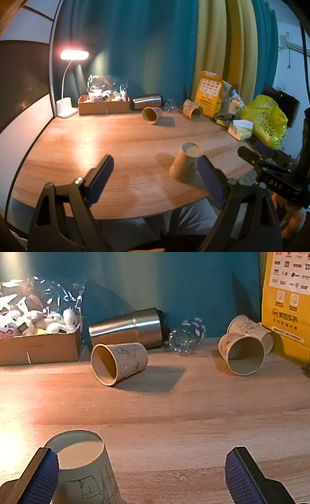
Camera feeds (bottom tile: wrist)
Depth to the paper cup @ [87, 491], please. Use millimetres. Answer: That's 216 mm.
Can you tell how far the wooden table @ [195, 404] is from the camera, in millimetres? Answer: About 438 mm from the camera.
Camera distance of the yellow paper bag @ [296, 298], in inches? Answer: 19.4 in.
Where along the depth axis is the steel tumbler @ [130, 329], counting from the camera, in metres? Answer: The camera is 0.619 m from the steel tumbler @ [130, 329].
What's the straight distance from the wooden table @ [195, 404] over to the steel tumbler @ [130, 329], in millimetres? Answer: Around 255 mm, point to point.
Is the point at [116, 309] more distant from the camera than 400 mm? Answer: Yes.
